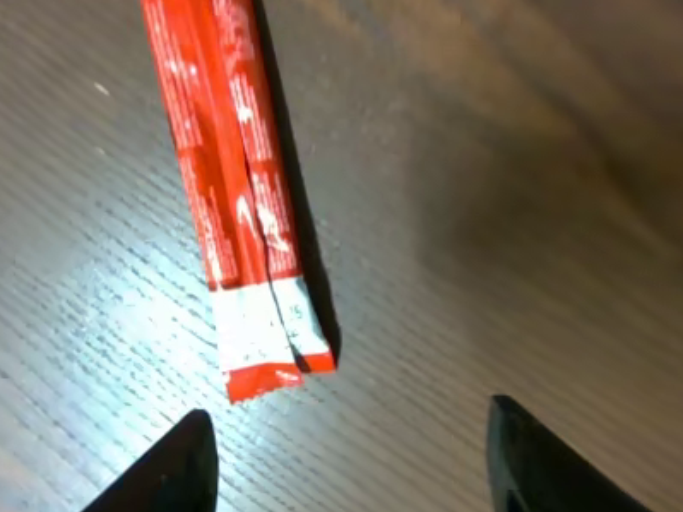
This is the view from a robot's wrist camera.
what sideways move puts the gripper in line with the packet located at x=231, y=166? Left 0.029 metres
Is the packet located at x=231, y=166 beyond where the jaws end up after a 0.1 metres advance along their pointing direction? No
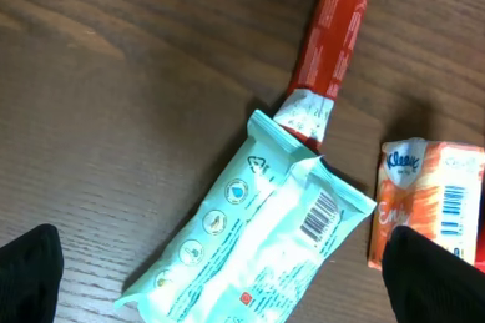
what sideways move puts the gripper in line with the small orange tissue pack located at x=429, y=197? Right 0.102 metres
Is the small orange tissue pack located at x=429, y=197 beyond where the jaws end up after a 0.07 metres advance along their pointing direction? Yes
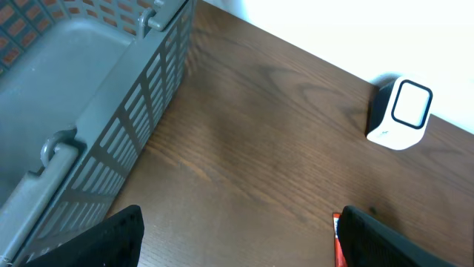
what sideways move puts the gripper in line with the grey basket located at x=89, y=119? Left 0.098 metres
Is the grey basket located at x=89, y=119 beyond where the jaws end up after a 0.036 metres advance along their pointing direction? Yes
